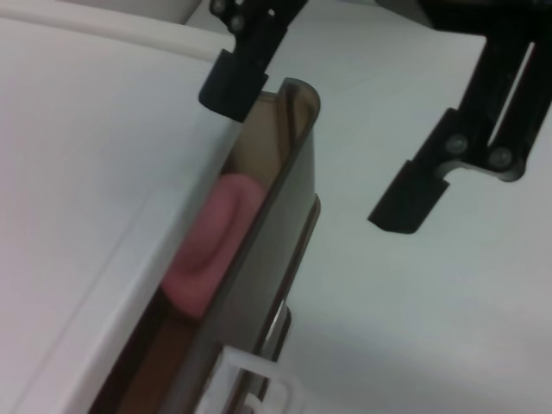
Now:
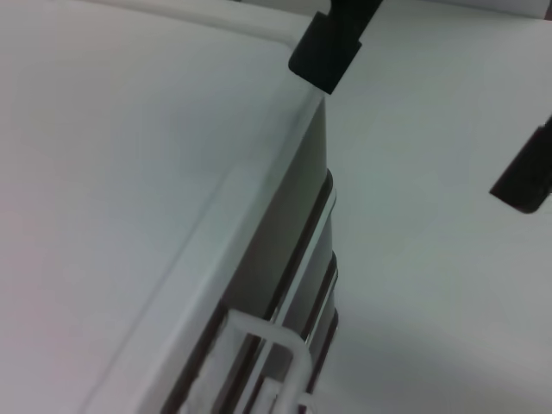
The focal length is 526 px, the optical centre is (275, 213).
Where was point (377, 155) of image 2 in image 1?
[326, 161]
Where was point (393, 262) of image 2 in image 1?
[342, 264]
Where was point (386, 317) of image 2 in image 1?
[335, 317]
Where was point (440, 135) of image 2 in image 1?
[385, 141]
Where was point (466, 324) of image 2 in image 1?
[409, 321]
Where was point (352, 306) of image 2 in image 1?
[303, 308]
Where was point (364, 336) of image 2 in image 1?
[314, 337]
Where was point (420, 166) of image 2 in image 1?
[367, 170]
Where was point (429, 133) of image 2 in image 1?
[376, 138]
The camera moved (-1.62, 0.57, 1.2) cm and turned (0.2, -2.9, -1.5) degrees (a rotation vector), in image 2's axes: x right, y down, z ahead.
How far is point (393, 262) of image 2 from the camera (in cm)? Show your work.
In image 1: (342, 264)
Lens distortion: small
Corrected for the turn = (342, 264) rotated by (-0.2, 2.9, 1.5) degrees = (368, 268)
Disparity in x = 368 - 393 = -25 px
Pixels from centre = 368 - 275 = 93 px
Depth = (focal length * move right - pixels from centre * move ahead) / disparity = (526 * (-1.62) - 93 * 1.2) / (-25) = (-852.12 - 111.6) / (-25) = -963.72 / (-25) = 38.5 cm
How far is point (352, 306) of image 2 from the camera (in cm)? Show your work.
In image 1: (303, 308)
Lens distortion: small
Corrected for the turn = (303, 308) rotated by (-0.2, 2.9, 1.5) degrees = (327, 311)
Disparity in x = 327 - 352 = -25 px
Pixels from centre = 327 - 275 = 52 px
Depth = (focal length * move right - pixels from centre * move ahead) / disparity = (526 * (-1.62) - 52 * 1.2) / (-25) = (-852.12 - 62.4) / (-25) = -914.52 / (-25) = 36.6 cm
